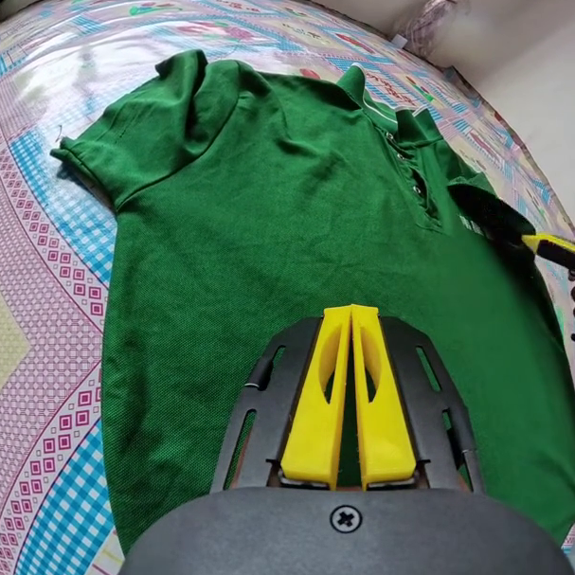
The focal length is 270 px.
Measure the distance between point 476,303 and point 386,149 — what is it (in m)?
0.226

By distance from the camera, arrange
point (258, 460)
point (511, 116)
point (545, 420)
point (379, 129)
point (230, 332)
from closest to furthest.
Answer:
1. point (258, 460)
2. point (230, 332)
3. point (545, 420)
4. point (379, 129)
5. point (511, 116)

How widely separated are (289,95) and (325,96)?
0.174 ft

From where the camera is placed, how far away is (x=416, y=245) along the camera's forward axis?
241 millimetres

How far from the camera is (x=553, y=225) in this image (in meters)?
0.615

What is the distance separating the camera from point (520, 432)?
17.6 cm

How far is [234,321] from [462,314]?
0.210m

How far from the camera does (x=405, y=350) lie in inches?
3.47

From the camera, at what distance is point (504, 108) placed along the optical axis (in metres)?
0.947

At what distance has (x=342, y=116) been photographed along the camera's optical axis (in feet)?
0.996

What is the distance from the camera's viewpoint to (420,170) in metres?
0.328

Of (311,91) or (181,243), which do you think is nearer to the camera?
(181,243)

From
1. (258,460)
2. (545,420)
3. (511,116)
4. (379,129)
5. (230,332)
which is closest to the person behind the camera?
(258,460)

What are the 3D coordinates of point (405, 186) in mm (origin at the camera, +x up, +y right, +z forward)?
(125, 135, 286)

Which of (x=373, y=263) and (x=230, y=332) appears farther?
(x=373, y=263)

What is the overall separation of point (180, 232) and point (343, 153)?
0.191 metres

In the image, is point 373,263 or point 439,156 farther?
point 439,156

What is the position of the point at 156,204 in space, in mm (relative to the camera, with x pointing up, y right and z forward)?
(56, -91, 171)

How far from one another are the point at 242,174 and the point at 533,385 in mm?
393

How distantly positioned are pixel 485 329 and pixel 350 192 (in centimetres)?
19.9

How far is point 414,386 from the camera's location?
2.90 inches

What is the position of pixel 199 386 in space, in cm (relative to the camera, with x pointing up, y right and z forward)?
(-5.0, -4.8, 13.3)

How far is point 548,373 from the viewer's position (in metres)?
0.236
